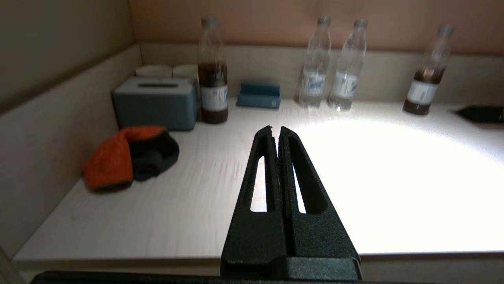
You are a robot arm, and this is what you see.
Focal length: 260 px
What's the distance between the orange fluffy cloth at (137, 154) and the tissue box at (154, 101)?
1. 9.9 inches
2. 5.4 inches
2
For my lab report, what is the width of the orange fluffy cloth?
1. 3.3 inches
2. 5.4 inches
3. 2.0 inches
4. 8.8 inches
1
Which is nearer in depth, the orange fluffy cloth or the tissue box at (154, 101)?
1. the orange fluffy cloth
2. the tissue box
1
